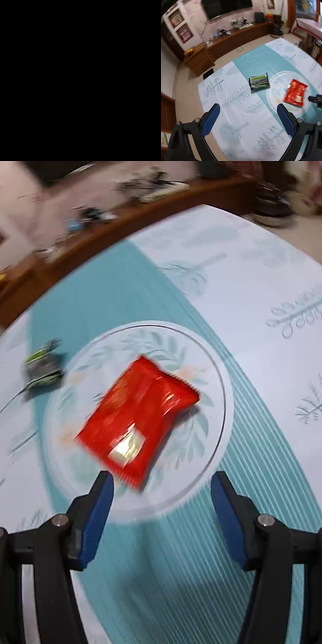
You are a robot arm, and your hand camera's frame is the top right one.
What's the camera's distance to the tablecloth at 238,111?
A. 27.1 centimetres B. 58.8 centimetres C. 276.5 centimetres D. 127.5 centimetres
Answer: A. 27.1 centimetres
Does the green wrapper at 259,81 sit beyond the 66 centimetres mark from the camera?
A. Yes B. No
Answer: B. No
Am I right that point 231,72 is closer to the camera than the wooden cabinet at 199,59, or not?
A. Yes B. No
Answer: A. Yes
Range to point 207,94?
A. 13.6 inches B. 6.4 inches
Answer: A. 13.6 inches
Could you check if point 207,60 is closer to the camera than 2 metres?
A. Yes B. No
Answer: A. Yes
